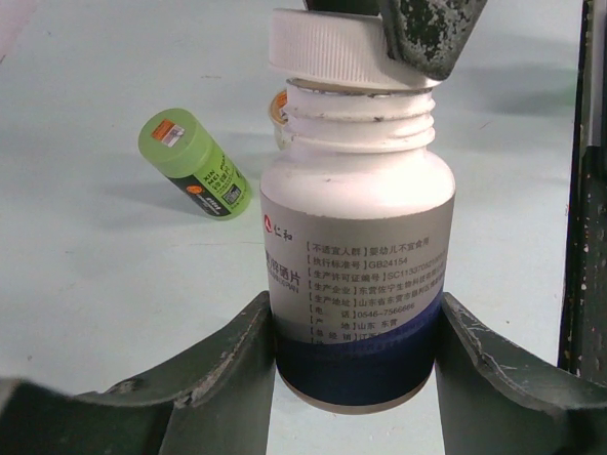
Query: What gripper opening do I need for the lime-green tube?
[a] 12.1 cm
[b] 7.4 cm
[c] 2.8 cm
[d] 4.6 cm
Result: [d] 4.6 cm
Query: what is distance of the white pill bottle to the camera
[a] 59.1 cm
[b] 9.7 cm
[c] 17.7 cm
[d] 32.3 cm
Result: [b] 9.7 cm
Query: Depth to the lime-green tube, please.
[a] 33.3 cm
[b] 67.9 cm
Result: [a] 33.3 cm
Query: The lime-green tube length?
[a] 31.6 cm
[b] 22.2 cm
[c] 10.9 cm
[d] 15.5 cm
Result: [c] 10.9 cm
